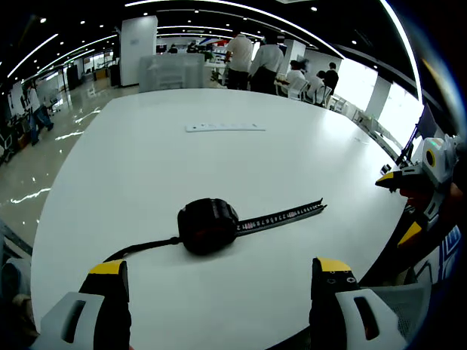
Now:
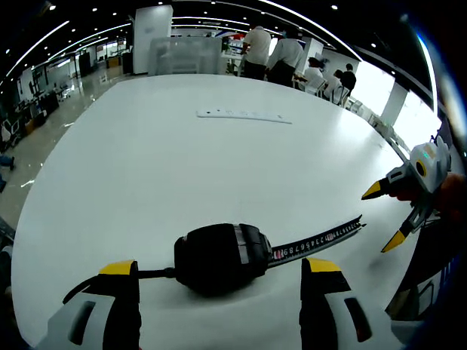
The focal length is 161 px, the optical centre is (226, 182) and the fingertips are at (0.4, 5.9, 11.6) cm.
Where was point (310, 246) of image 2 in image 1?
[274, 220]
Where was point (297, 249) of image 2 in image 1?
[263, 222]
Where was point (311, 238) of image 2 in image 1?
[274, 215]
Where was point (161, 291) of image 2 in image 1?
[168, 255]
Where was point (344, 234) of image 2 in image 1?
[305, 213]
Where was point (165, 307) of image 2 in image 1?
[172, 265]
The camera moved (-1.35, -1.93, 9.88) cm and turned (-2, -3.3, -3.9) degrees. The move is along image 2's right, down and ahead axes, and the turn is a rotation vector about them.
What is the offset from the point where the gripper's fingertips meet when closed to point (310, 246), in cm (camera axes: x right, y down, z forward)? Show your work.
Match in image 1: (274, 220)
Lens distortion: too large to triangulate
Depth by eye ≈ 19.0 cm
Right of the camera ≈ 11.7 cm
Down from the camera ≈ 8.8 cm
Offset = (right, down, depth) − fingertips = (11.7, 8.8, 19.0) − (0.4, 5.9, 11.6) = (11.3, 2.9, 7.4) cm
Between the fingers? no
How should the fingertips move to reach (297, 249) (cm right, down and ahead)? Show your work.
Match in image 1: (263, 222)
Lens distortion: too large to triangulate
Depth by eye ≈ 18.5 cm
Right of the camera ≈ 9.4 cm
Down from the camera ≈ 8.8 cm
Offset = (right, down, depth) − fingertips = (9.4, 8.8, 18.5) − (0.4, 5.9, 11.6) = (9.0, 2.9, 6.9) cm
Between the fingers? no
